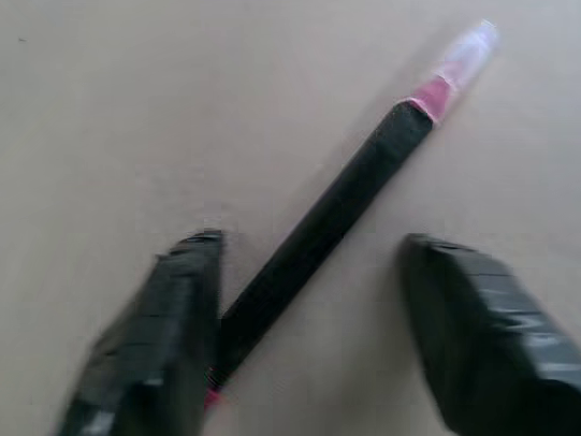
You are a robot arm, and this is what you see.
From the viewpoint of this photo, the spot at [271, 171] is 0.112 m away.
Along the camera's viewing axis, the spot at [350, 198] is 0.104 m out.
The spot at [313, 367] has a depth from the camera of 0.094 m.
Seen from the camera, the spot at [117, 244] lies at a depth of 0.109 m.
